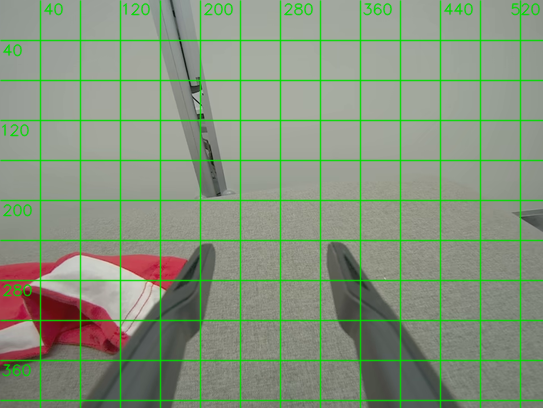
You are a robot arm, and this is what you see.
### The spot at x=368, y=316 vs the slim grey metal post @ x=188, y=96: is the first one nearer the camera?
yes

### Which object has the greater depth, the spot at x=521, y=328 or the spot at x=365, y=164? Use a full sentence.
Of the spot at x=521, y=328 and the spot at x=365, y=164, the one sitting further away is the spot at x=365, y=164.

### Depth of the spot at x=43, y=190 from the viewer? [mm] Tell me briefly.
The camera depth at the spot at x=43, y=190 is 666 mm.

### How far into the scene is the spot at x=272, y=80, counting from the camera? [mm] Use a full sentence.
The estimated depth of the spot at x=272, y=80 from the camera is 611 mm.

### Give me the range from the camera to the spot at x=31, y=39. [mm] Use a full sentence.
The spot at x=31, y=39 appears at a camera distance of 528 mm.

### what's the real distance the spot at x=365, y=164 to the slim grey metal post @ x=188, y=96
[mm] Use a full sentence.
Going straight from the spot at x=365, y=164 to the slim grey metal post @ x=188, y=96 covers 446 mm.

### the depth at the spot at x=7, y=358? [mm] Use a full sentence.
Measured from the camera, the spot at x=7, y=358 is 171 mm away.

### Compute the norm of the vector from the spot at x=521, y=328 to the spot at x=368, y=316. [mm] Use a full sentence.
The estimated distance from the spot at x=368, y=316 to the spot at x=521, y=328 is 188 mm.

